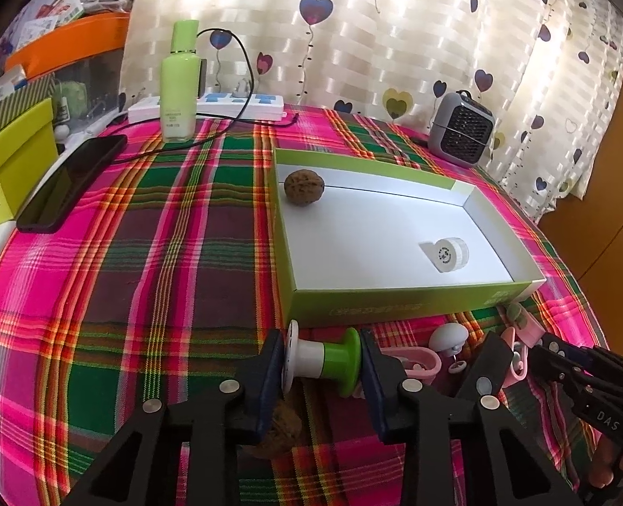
How much distance separates the camera from pixel (321, 418)?
I'd estimate 108 mm.
If you measured from the camera, would pixel (301, 110) or pixel (262, 161) be closer?
Pixel (262, 161), it seems.
Guess how far pixel (306, 97) is from the lens.
It's about 478 mm away.
Is pixel (166, 411) nearer the camera than pixel (205, 76), or is it the reverse?
Pixel (166, 411), it seems.
How far is pixel (205, 76) from pixel (321, 418)?
Straight line: 463 mm.
Looking at this photo, what's the depth of pixel (228, 351)?
About 123 mm from the camera.
How far is it from pixel (262, 161) over to pixel (166, 411)?
Best guess: 247 mm.
